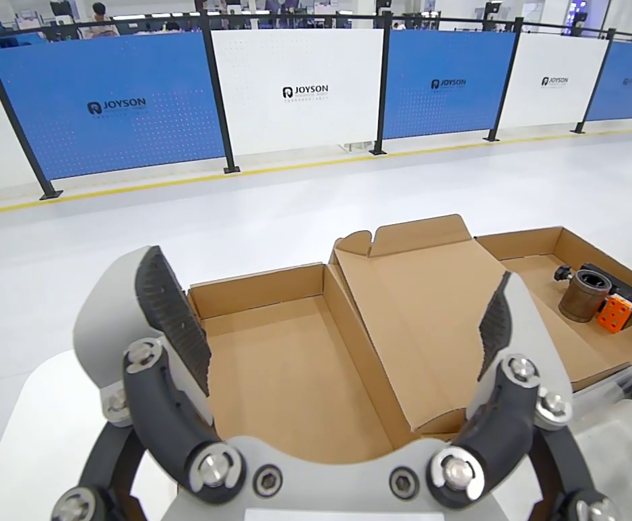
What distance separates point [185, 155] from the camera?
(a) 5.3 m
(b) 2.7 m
(b)
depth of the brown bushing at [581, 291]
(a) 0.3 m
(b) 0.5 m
(b)
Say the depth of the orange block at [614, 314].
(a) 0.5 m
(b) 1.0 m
(a)
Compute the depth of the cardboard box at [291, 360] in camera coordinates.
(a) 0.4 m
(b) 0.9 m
(a)
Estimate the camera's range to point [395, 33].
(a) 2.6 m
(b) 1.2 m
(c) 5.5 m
(a)
